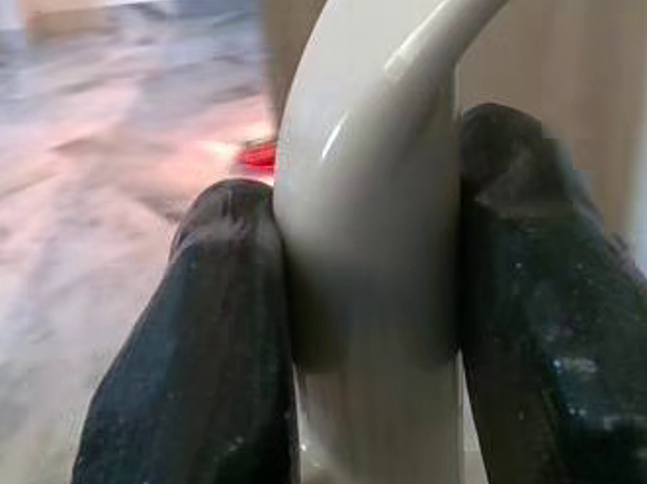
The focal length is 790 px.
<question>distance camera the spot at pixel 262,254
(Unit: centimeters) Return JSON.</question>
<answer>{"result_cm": 7.6}</answer>
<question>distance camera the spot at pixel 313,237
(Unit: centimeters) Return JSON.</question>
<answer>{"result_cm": 7.8}</answer>
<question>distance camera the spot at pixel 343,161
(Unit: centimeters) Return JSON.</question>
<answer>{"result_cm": 7.3}</answer>
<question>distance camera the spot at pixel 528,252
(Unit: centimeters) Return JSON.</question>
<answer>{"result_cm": 6.9}</answer>
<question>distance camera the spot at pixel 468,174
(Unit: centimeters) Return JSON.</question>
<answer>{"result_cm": 8.1}</answer>
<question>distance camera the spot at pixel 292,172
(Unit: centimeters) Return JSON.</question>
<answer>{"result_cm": 8.0}</answer>
